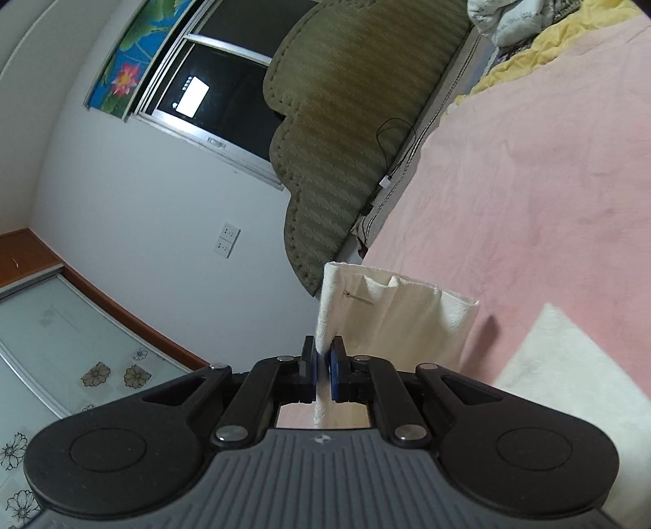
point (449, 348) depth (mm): 177
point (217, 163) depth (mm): 1415
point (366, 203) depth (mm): 1345
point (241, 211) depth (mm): 1468
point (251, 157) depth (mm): 1406
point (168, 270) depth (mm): 1593
